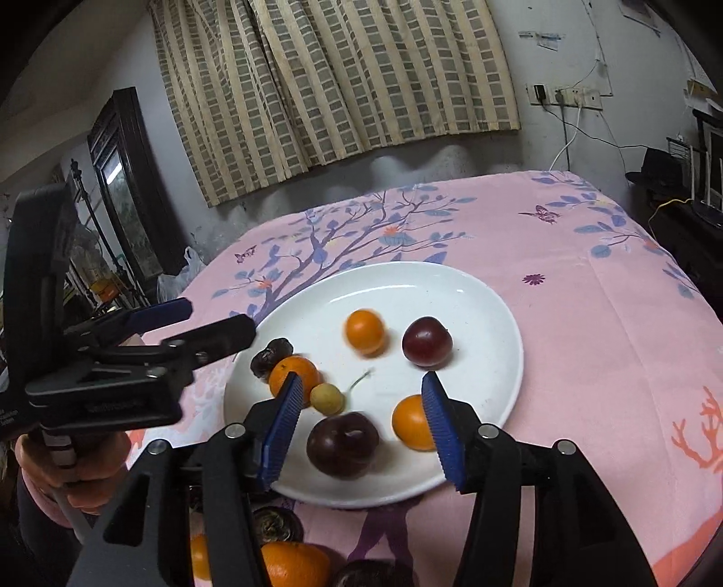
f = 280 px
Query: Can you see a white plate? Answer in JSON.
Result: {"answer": true}
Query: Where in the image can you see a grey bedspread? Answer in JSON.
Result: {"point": null}
